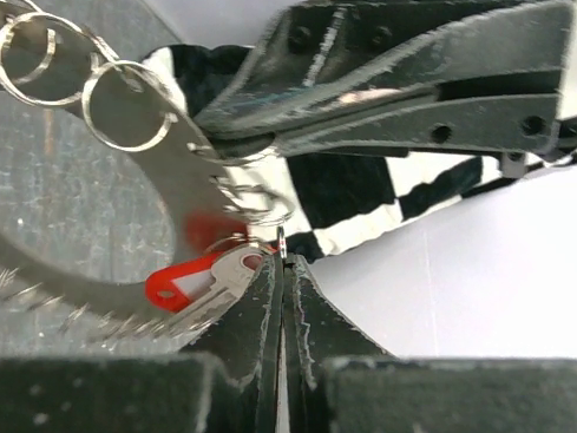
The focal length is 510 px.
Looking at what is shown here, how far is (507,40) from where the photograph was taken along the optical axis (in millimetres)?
159

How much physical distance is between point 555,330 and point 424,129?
0.705m

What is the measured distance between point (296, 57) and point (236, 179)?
58 mm

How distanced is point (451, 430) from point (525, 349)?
0.821 metres

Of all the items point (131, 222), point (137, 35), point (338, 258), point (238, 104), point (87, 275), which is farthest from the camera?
point (338, 258)

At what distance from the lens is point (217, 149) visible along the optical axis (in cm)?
14.2

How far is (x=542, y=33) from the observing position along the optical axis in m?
0.159

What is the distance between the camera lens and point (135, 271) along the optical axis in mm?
585

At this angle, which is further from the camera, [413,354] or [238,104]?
[413,354]

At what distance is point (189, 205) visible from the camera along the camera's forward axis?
0.160m

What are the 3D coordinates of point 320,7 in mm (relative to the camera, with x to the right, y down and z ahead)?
(12, -76, 184)

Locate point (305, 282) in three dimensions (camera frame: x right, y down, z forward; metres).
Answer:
(0.004, 0.015, 0.119)

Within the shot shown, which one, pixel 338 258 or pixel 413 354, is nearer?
pixel 413 354

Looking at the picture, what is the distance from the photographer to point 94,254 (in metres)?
0.539

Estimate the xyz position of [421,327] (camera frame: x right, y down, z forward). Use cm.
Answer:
(21.8, 18.1, 83.4)

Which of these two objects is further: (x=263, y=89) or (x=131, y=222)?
(x=131, y=222)

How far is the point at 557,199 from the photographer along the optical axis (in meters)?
0.824

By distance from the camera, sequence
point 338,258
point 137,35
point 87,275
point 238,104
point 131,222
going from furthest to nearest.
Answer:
point 338,258
point 137,35
point 131,222
point 87,275
point 238,104

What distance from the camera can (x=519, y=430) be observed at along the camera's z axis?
0.103 ft

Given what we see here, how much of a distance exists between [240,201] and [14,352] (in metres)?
0.381

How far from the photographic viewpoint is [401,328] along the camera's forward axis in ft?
2.785

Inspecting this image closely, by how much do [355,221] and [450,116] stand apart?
572 millimetres

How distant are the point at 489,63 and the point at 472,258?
734 millimetres
